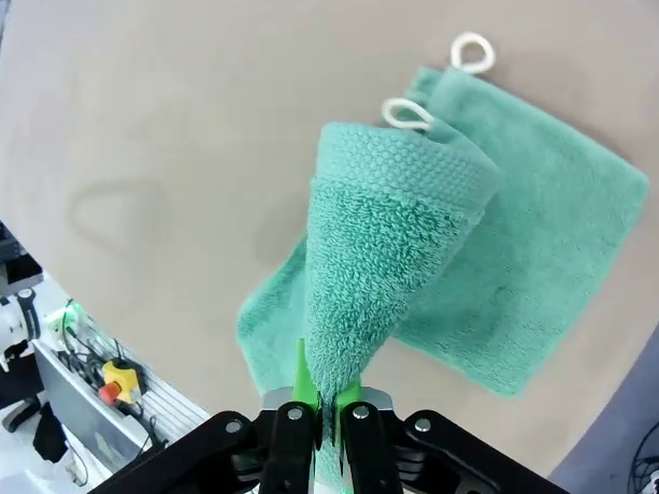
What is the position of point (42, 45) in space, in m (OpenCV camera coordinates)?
(-0.495, -0.351, 0.469)

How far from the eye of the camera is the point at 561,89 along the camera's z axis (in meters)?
0.20

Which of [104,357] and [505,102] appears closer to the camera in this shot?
[505,102]

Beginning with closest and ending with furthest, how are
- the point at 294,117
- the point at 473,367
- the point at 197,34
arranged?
the point at 473,367 → the point at 294,117 → the point at 197,34

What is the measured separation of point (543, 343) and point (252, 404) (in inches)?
12.10

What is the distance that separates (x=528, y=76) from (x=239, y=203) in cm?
25.5

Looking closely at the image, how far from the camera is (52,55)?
454 millimetres

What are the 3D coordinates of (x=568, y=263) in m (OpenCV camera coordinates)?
(0.147, 0.010, 0.208)

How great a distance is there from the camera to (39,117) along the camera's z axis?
1.641 ft

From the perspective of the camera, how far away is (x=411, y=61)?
24.5 cm

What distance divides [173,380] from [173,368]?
21 mm

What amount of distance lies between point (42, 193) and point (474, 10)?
67.8cm

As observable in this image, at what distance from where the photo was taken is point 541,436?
259 mm

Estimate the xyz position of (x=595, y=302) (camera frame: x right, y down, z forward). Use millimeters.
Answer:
(184, 38, 223)

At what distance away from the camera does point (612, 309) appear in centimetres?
21.8

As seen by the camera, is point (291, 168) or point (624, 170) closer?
point (624, 170)

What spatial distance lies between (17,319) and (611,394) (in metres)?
1.03

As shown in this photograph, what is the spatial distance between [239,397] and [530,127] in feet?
1.26

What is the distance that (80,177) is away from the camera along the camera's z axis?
0.46 metres

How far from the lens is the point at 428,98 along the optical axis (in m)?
0.23

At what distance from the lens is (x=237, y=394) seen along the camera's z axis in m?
0.41

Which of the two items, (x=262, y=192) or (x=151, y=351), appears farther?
(x=151, y=351)

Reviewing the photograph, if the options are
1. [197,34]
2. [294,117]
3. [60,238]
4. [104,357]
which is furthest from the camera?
[104,357]
